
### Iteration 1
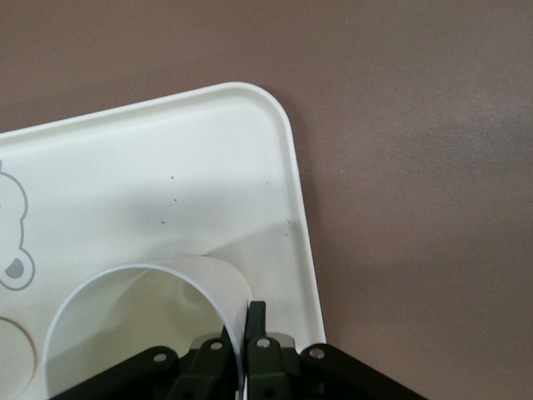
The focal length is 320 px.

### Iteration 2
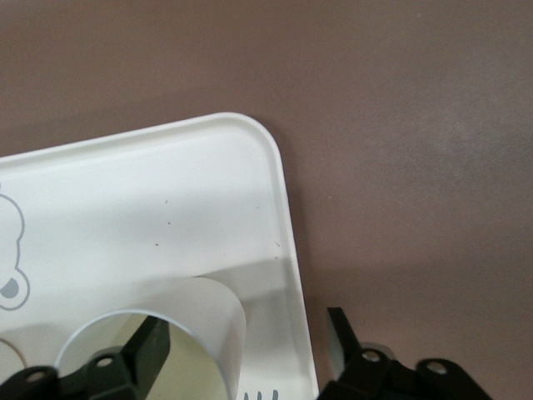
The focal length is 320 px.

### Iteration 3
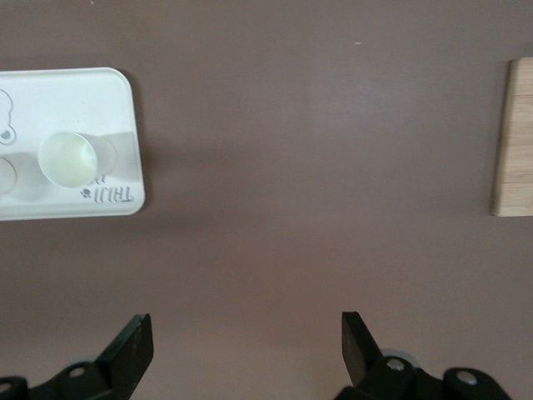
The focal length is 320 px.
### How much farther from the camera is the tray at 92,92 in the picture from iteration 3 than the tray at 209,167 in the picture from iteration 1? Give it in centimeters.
27.9 cm

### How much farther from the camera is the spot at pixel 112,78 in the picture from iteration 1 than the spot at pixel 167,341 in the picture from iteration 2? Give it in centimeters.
5.3 cm

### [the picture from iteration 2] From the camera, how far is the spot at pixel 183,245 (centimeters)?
21.0 cm

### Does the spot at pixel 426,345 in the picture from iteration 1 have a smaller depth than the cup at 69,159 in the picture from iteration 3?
yes

